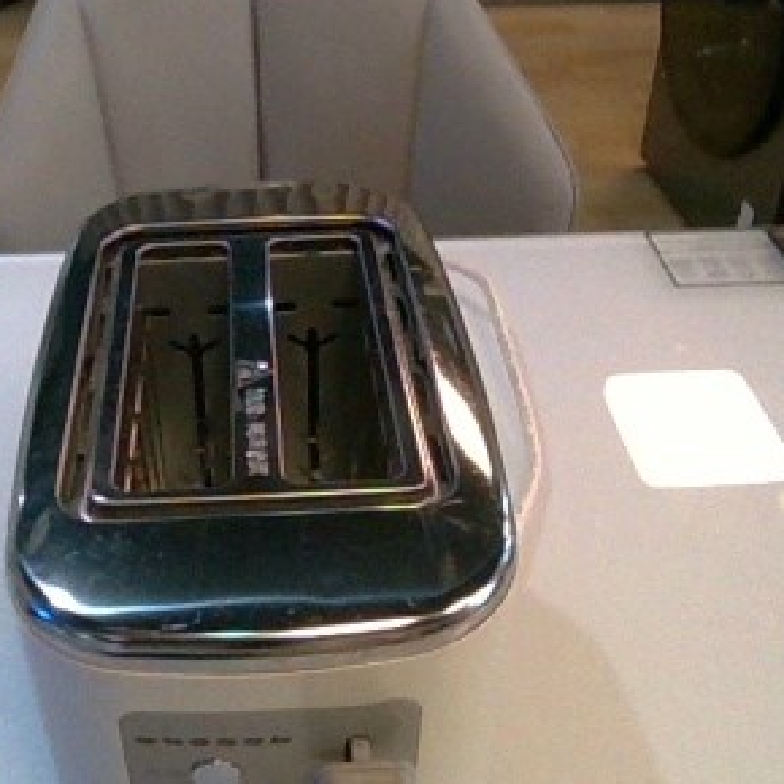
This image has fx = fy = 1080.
<question>Would the camera flash's light be stronger by the time it reached the toaster than at the white card at (698, 423)?</question>
<answer>yes</answer>
<question>Is the toaster's pixel x-coordinate less than half the image width?</question>
<answer>yes</answer>
<question>If I poke the white card at (698, 423) on its right side, will it slide toward the centre of the photo?</question>
<answer>yes</answer>
<question>If someone behind the camera can't find the toaster, should I say check to the left or right of the white card at (698, 423)?</question>
<answer>left</answer>
<question>If the two were slid sideways, each keeping its distance from the camera, until they overlapped in the picture, which of the white card at (698, 423) or the toaster would be partly hidden?</question>
<answer>the white card</answer>
